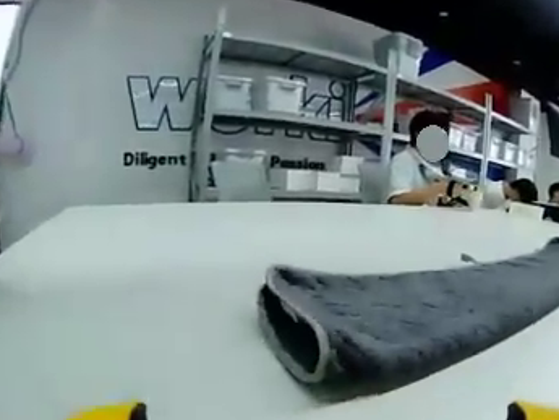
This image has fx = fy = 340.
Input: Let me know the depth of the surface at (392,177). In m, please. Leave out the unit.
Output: 1.85
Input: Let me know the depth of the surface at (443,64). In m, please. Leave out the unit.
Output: 3.61
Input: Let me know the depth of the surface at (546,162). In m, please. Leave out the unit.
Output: 4.04
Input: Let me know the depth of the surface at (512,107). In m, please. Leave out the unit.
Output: 3.94
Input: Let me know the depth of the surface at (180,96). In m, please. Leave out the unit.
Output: 2.57
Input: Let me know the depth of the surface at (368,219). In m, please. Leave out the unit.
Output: 1.00
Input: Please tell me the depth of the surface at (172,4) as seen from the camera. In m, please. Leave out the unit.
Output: 2.39
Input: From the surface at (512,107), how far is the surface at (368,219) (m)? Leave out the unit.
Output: 4.49
